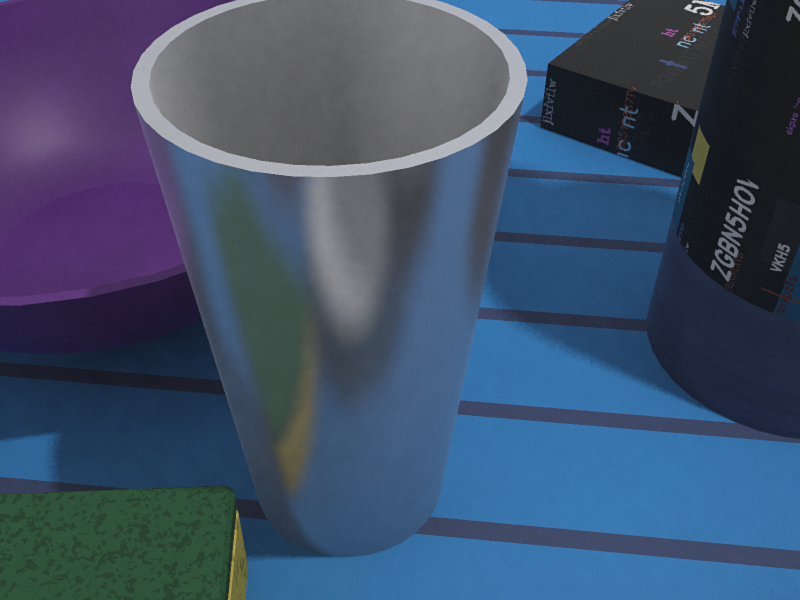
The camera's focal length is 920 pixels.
Could you tell me how far apart pixel (364, 562) and pixel (66, 596) really are (millimeters)? Number only.
69
From the camera, how far is the cup at (339, 249) (millimeters)? Number only.
145
Calculate the distance from the cup at (339, 249) to pixel (220, 519). Give it in millimeters. Number only.
75
